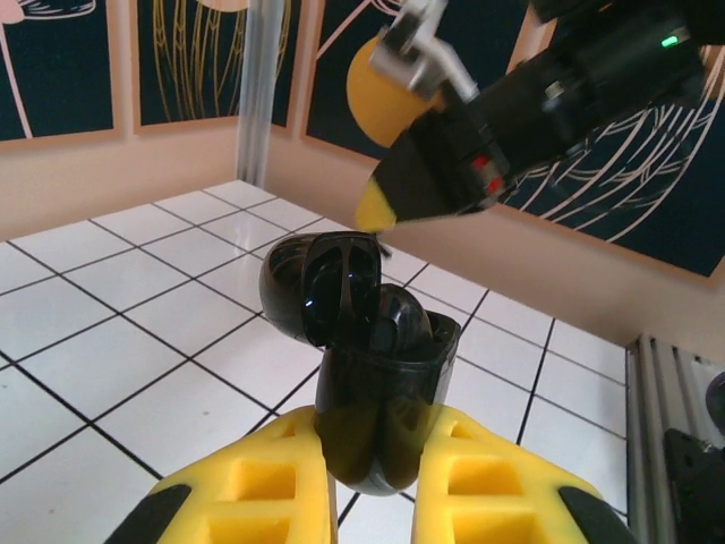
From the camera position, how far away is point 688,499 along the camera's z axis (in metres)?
0.386

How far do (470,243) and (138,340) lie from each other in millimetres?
511

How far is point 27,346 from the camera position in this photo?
1.299 ft

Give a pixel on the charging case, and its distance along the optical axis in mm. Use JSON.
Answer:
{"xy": [380, 391], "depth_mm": 69}

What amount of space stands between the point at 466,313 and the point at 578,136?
380mm

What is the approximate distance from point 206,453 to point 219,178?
0.594 metres

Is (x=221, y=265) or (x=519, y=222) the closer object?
(x=221, y=265)

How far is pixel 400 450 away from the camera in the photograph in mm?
72

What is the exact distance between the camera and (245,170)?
86.4 centimetres

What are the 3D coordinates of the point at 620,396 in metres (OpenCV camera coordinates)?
(0.302, 0.141, 0.516)

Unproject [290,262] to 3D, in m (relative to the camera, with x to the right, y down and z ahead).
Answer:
(-0.012, -0.002, 0.078)

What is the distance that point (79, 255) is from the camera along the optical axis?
529 millimetres

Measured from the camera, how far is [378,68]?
28.2 cm

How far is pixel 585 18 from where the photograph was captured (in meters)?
0.232

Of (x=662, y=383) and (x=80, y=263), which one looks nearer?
(x=80, y=263)

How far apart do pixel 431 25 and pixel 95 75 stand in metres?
0.483

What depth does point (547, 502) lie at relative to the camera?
0.193ft

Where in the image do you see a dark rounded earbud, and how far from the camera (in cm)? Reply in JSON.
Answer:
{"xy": [399, 326], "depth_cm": 7.3}

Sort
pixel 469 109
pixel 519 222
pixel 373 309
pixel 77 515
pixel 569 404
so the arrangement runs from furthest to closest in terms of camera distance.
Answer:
pixel 519 222
pixel 569 404
pixel 77 515
pixel 469 109
pixel 373 309
